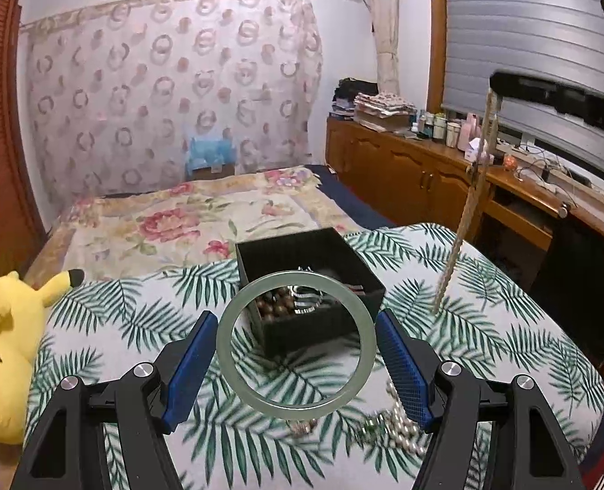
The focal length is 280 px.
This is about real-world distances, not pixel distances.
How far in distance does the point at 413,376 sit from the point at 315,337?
7.78 inches

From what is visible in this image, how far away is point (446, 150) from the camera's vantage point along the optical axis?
4.522 ft

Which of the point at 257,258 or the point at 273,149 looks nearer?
the point at 257,258

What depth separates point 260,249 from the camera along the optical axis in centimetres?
33.3

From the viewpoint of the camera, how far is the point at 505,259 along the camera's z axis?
1227 mm

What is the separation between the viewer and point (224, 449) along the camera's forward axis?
0.573ft

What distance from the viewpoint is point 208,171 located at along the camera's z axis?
5.958 ft

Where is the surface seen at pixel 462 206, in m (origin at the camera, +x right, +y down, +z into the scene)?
(0.815, -0.192, 1.229)

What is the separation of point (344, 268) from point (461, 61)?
1915 millimetres

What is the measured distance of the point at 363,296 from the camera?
0.843 ft

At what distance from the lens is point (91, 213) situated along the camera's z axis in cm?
102.7

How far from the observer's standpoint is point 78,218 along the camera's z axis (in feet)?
3.185

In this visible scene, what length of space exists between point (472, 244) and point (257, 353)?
4.324 ft

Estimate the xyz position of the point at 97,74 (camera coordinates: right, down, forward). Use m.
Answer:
(-1.406, -1.178, 1.249)

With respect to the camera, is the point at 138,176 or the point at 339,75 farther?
the point at 339,75

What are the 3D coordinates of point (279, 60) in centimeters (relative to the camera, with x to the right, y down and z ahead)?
(-16.3, -139.8, 176.2)

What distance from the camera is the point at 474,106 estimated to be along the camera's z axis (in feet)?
4.583

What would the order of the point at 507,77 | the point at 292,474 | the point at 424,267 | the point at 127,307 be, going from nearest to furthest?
the point at 507,77 → the point at 292,474 → the point at 127,307 → the point at 424,267

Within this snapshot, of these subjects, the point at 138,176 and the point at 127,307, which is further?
the point at 138,176

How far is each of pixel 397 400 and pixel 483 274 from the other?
275 millimetres

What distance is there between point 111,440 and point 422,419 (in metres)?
0.256

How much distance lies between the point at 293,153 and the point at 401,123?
2.997 ft

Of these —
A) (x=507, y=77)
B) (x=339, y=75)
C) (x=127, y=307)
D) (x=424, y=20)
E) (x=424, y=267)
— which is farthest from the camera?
(x=339, y=75)
